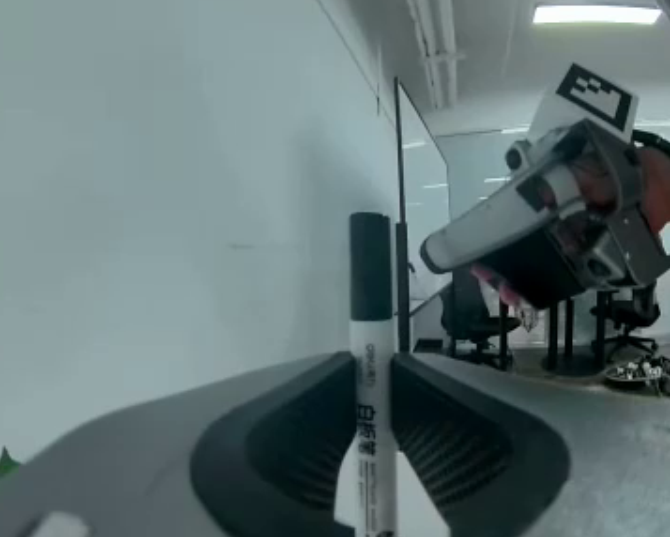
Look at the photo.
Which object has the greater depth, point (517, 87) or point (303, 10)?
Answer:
Point (517, 87)
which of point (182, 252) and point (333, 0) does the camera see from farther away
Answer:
Point (333, 0)
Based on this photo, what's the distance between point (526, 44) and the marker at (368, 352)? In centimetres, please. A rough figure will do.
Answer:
Around 347 cm
